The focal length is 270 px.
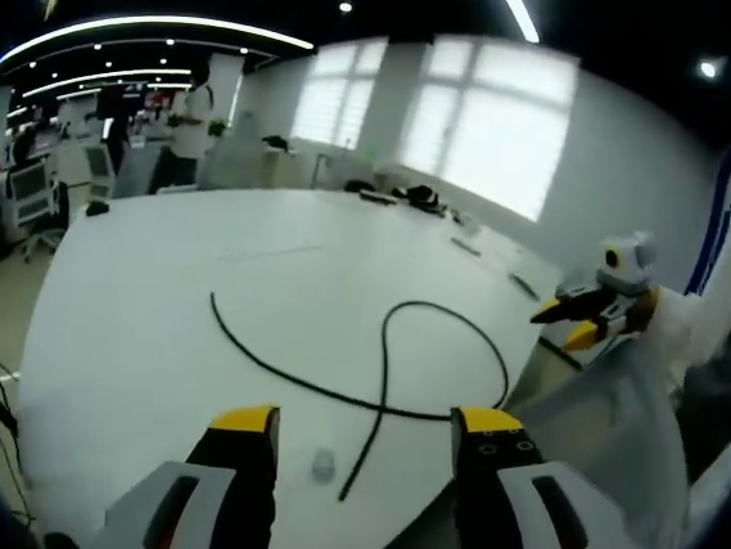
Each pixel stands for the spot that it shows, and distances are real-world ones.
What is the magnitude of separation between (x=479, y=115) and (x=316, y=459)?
286.7cm

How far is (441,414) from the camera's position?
0.337 m

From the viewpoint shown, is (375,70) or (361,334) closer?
(361,334)

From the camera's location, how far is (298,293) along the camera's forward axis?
0.512 m

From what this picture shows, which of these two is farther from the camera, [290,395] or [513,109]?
[513,109]

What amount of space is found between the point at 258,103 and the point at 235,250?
5.666 m

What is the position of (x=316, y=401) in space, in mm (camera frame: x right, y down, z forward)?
(-61, 159, 311)

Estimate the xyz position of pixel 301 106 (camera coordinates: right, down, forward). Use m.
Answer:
(-1.044, -2.783, 3.767)

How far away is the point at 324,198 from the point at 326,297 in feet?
2.817

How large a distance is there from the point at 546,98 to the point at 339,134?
103.77 inches

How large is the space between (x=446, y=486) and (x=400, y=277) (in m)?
0.521

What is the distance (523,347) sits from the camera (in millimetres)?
546

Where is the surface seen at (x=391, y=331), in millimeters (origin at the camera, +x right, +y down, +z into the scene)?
(47, 103, 485)

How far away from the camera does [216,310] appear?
1.283 ft

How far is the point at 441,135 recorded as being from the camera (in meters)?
2.489

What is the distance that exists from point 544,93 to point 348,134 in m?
2.461

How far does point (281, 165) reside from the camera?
10.453 feet

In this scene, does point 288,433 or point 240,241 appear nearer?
point 288,433

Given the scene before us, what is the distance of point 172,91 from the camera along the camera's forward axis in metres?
3.856

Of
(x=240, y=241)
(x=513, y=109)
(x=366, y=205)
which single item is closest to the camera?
(x=240, y=241)

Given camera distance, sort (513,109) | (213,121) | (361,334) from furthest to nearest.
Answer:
(213,121) → (513,109) → (361,334)

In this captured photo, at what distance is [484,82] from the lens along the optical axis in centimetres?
201.6

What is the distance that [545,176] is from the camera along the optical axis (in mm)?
1911
